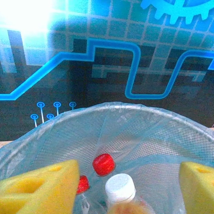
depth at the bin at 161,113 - 23 cm
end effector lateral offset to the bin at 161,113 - Right by 4 cm
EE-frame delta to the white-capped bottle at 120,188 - Left by 1 cm; down by 9 cm; forward by 6 cm
